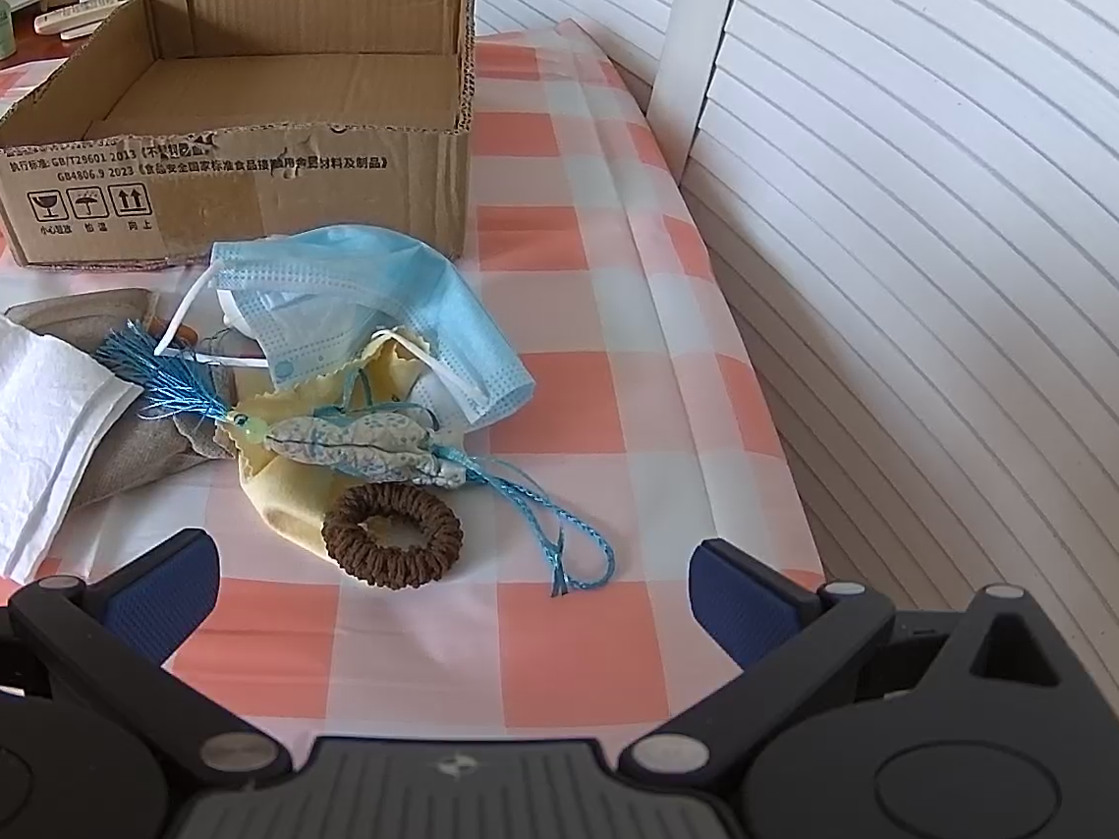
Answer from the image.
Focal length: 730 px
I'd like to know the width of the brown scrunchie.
~4.8 cm.

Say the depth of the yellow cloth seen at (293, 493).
~26.2 cm.

